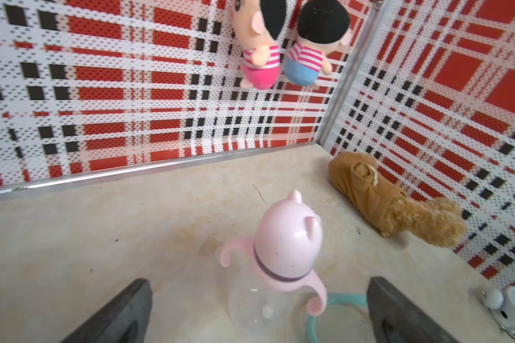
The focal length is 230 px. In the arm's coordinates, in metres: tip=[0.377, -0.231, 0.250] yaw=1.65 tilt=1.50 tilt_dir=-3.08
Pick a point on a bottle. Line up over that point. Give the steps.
Bottle: at (282, 251)
Where the gripper would land: below the image
Gap right in the image ≈ 0.042 m
Gap up in the image ≈ 0.083 m
Image right, in the arm's axes = (cos(yaw), sin(yaw)) = (cos(1.65), sin(1.65)) = (-0.079, 0.997)
Image up, in the arm's axes = (-sin(yaw), cos(yaw)) = (-0.997, -0.079)
Move = gap right × image right + gap up × image up = 0.042 × (-0.079, 0.997) + 0.083 × (-0.997, -0.079) = (-0.086, 0.035) m
Goal = tip + move = (0.377, -0.231) + (-0.086, 0.035) = (0.291, -0.196) m
Distance to move = √((-0.086)² + 0.035²) = 0.093 m
Lined up to begin with (within 0.02 m)? 0.093 ≥ 0.02, so no
